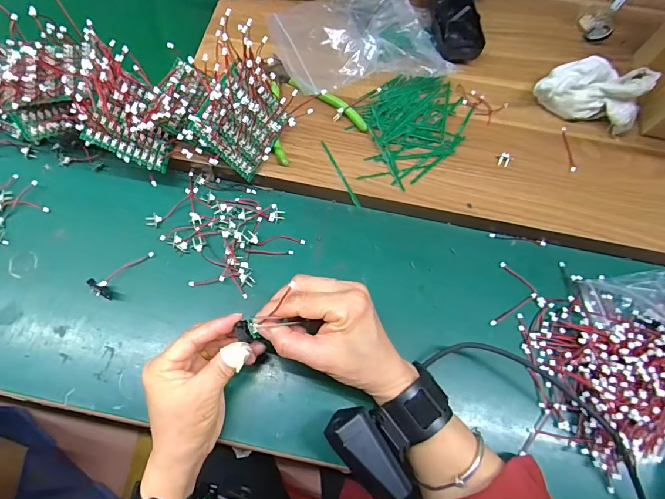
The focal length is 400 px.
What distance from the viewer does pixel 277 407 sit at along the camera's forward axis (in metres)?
0.36

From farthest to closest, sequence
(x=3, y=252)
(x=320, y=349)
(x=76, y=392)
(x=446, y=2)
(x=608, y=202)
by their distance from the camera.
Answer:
(x=446, y=2) > (x=608, y=202) > (x=3, y=252) > (x=76, y=392) > (x=320, y=349)

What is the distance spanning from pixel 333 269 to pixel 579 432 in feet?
0.86

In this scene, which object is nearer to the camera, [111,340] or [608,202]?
[111,340]

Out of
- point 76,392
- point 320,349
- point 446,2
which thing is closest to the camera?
point 320,349

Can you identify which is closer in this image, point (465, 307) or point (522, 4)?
point (465, 307)

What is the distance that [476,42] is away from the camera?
1.583ft

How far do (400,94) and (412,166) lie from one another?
0.302 feet

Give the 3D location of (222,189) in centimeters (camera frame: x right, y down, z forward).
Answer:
(-12.3, -6.6, 42.6)

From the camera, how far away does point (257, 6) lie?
1.656 feet

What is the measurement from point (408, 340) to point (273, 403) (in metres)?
0.15

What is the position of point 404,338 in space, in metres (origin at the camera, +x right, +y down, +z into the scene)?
(0.069, 0.088, 0.402)

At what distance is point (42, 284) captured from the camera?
371 millimetres

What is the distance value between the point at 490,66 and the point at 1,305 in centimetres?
60.2

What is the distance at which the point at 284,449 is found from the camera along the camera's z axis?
1.137ft

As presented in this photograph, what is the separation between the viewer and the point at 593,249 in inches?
17.54

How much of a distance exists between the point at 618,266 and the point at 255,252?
0.38 metres

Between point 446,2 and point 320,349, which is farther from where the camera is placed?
point 446,2

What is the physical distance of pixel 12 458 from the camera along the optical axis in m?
0.58

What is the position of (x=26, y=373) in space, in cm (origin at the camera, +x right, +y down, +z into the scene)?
(-28.5, 11.5, 34.0)

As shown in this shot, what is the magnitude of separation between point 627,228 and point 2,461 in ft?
2.89

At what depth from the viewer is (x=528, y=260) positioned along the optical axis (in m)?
0.44

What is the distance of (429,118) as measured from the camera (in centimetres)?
45.6
